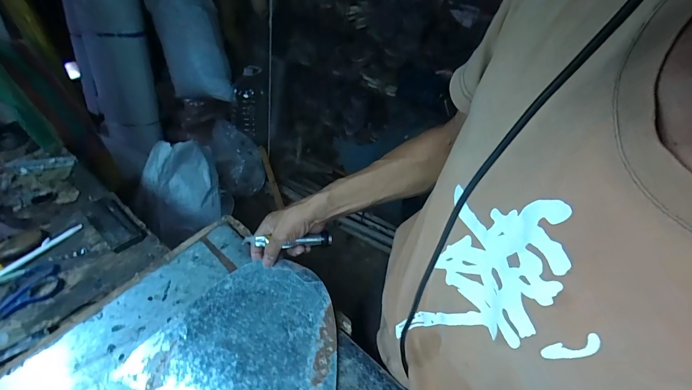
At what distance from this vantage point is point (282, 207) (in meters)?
1.826

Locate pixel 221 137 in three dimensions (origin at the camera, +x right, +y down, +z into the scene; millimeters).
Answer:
(-653, -302, 1705)

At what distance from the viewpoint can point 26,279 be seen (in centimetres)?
53.3

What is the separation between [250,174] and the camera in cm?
172.3

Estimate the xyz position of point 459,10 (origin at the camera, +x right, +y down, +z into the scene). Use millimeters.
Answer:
(421, -685, 1206)

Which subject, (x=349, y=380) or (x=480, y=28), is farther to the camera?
(x=480, y=28)

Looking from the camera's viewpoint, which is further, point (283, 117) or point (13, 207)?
point (283, 117)

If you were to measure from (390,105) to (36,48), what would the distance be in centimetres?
126.0

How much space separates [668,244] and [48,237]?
82.5 cm

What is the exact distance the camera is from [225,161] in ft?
5.688

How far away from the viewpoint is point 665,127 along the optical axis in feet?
0.496

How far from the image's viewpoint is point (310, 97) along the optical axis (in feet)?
5.814

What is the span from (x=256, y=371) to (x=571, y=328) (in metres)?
0.379

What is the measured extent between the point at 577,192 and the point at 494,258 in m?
0.088

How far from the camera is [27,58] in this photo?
2.734 feet

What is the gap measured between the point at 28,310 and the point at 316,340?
457 millimetres

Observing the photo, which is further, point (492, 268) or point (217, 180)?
point (217, 180)

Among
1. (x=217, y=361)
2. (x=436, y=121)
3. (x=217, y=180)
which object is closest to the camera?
(x=217, y=361)

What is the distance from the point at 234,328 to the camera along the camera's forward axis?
46.1 centimetres

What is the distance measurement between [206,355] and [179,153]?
3.127ft

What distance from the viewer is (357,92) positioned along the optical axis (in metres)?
1.592

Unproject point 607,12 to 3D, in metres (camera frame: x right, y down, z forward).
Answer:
(0.159, -0.111, 0.198)

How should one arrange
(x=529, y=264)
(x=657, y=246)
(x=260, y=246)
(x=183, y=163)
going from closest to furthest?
(x=657, y=246) → (x=529, y=264) → (x=260, y=246) → (x=183, y=163)
